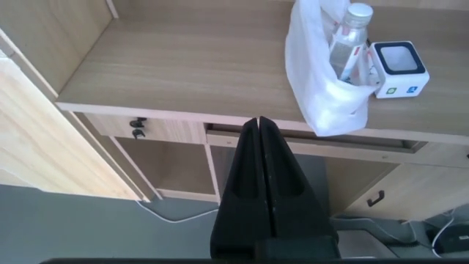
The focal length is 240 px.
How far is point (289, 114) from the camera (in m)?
0.51
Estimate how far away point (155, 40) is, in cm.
65.0
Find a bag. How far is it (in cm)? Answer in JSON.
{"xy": [331, 99], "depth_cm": 40.6}
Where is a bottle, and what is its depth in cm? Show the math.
Location: (349, 37)
Opposite edges: (333, 33), (363, 46)
Apparent size = sqrt((363 - 333)^2 + (46 - 33)^2) = 33 px
Physical size: about 5.7 cm
Distance = focal length * physical size / apparent size = 240 * 5.7 / 33 = 41.5 cm
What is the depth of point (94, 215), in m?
1.15
